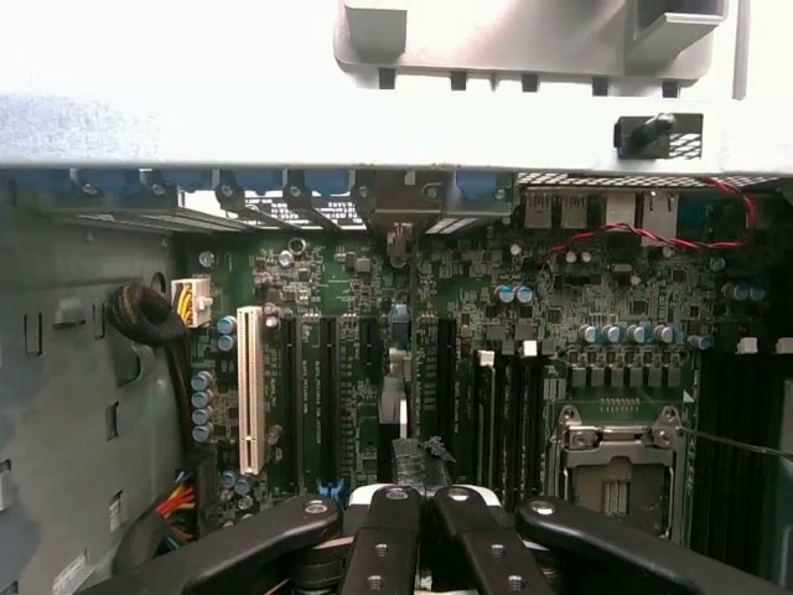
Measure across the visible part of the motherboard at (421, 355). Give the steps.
Actual size ~ 27.3 cm
Opposite edges: (193, 346), (699, 368)
Apparent size = sqrt((699 - 193)**2 + (368 - 346)**2) = 506 px
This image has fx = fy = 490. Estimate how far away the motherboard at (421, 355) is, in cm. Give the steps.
Depth = focal length * actual size / apparent size = 490 * 27.3 / 506 = 26.4 cm
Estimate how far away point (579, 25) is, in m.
0.262
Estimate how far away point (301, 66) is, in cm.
26.2
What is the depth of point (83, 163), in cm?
10.5
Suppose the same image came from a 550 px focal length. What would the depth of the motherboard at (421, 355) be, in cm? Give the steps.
Depth = focal length * actual size / apparent size = 550 * 27.3 / 506 = 29.7 cm
